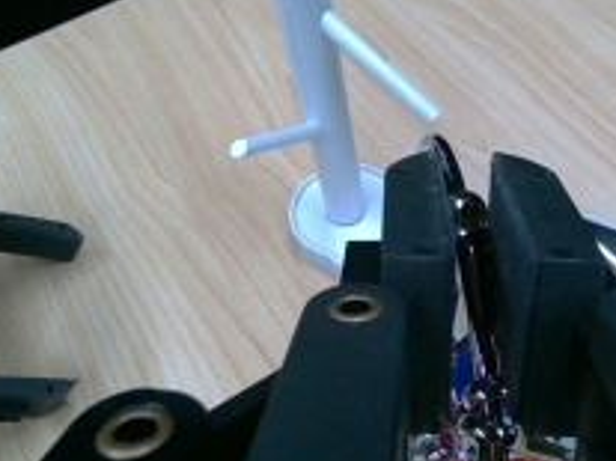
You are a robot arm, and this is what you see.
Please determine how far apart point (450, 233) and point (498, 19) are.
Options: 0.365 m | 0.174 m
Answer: 0.365 m
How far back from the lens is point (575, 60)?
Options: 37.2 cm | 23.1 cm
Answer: 37.2 cm
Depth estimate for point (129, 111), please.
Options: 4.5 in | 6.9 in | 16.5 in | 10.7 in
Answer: 16.5 in
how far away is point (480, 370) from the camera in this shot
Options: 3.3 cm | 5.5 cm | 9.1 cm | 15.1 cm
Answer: 9.1 cm
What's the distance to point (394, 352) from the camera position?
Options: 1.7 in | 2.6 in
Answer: 2.6 in
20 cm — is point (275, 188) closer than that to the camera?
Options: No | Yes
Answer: No
